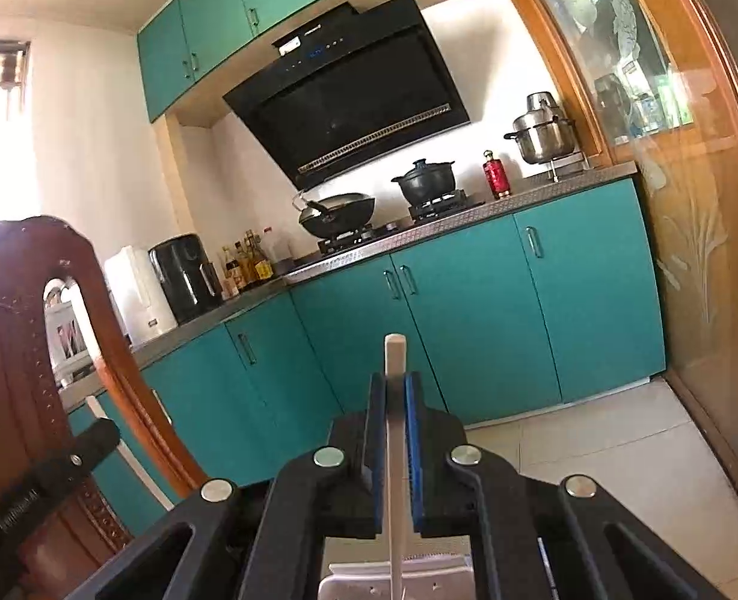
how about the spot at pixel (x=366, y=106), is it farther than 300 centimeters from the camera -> No.
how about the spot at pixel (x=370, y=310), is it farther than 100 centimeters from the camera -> Yes.
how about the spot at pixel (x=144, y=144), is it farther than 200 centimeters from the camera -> No.
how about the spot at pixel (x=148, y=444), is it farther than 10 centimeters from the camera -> Yes.
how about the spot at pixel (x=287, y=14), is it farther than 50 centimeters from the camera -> Yes.
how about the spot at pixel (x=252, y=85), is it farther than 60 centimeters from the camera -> Yes.
